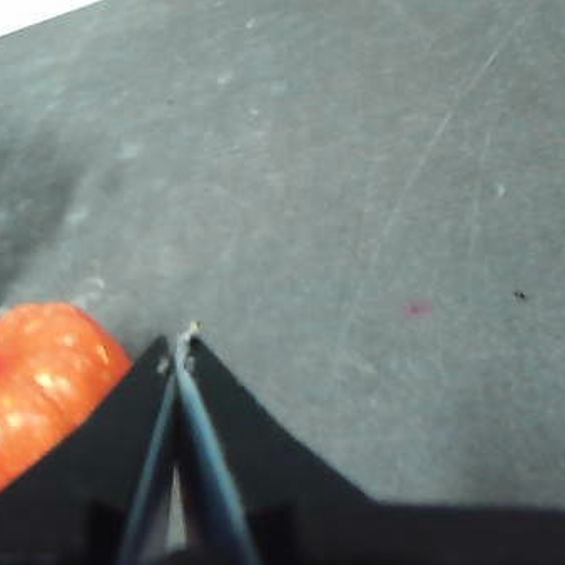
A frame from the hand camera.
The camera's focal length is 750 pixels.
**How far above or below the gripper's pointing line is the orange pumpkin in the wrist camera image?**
Down 0.075 m

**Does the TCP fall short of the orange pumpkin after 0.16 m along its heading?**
Nope

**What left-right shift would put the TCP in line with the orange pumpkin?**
Left 0.045 m

